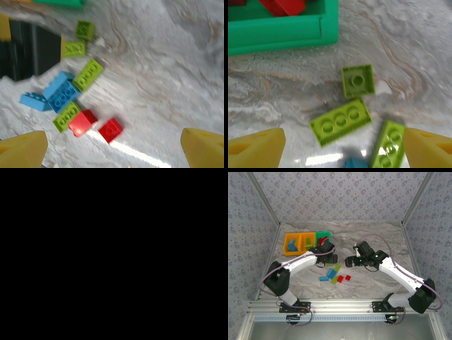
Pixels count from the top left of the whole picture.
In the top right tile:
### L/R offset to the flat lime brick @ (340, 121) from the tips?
left by 0.3 cm

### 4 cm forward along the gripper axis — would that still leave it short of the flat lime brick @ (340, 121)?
yep

